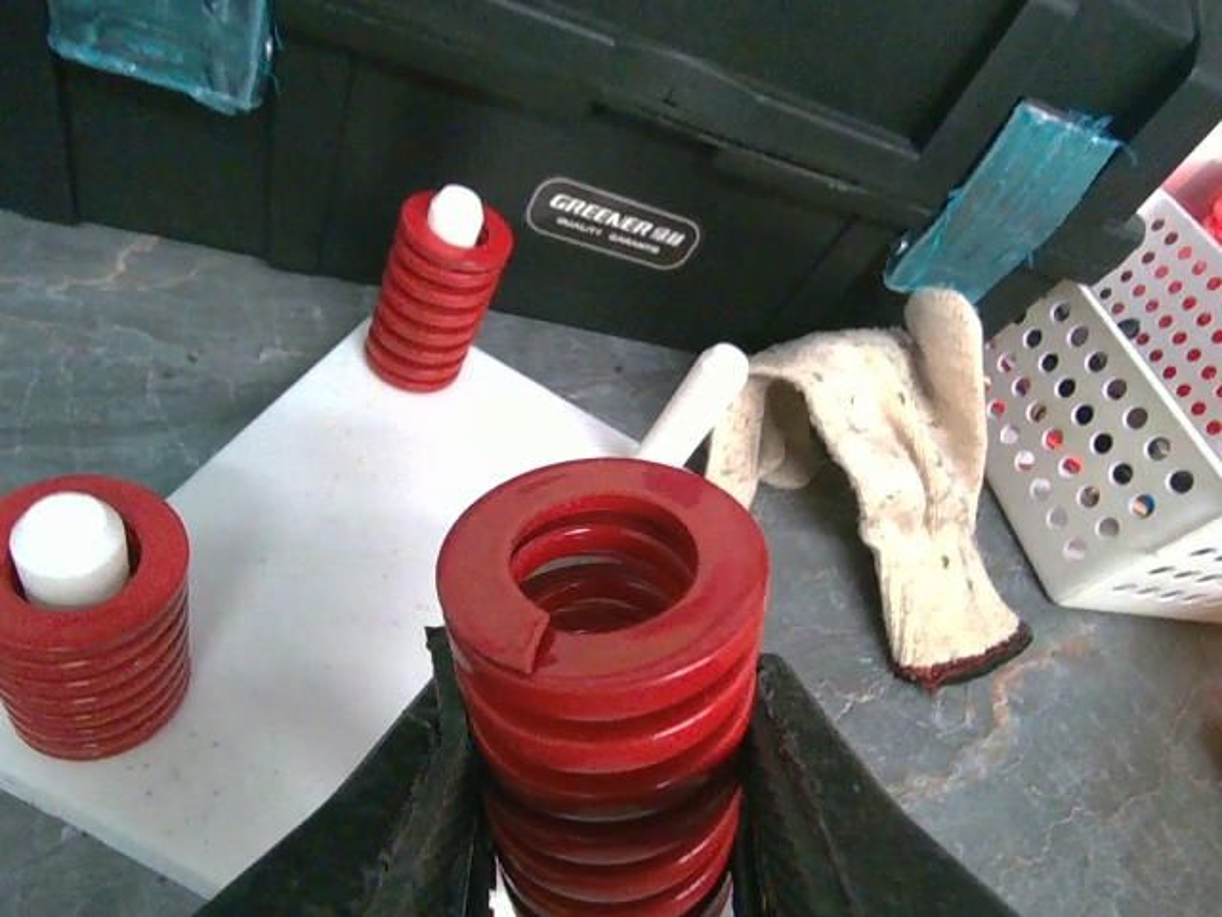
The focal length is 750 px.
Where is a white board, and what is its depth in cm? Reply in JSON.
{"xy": [319, 516], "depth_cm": 19.0}
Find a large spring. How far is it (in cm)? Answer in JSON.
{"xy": [604, 581], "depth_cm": 8.0}
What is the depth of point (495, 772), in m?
0.07
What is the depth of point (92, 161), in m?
0.21
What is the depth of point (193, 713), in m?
0.15
